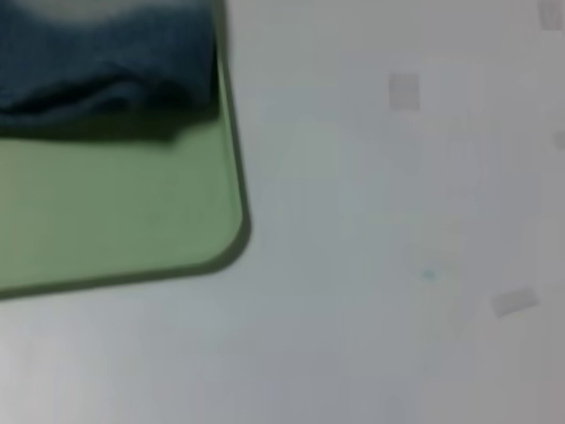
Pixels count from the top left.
the depth at the spot at pixel (488,374)? Answer: 40.8 cm.
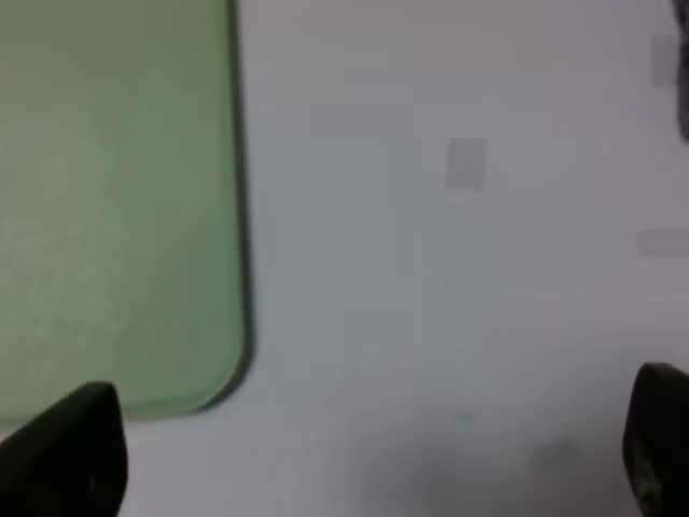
the depth at the spot at pixel (166,413)? Answer: 27.7 cm.
